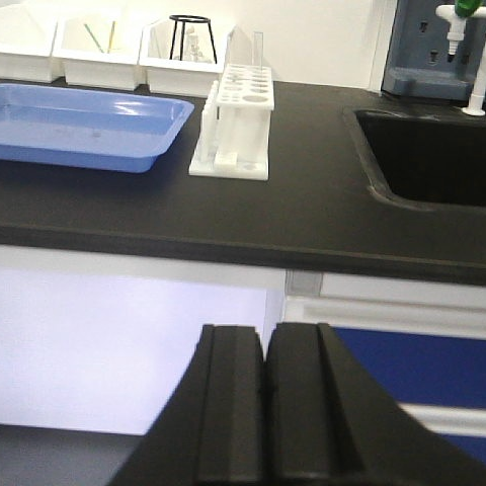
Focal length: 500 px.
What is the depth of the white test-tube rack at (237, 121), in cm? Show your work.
Physical span ≈ 8.5 cm
Edge pixels: (202, 118), (269, 124)
Apparent span = √((269 - 202)² + (124 - 118)²) = 67 px
Depth = focal length · physical span / apparent span = 500 · 8.5 / 67 = 63.4 cm
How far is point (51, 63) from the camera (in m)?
0.940
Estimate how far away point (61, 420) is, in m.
1.145
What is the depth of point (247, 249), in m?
0.489
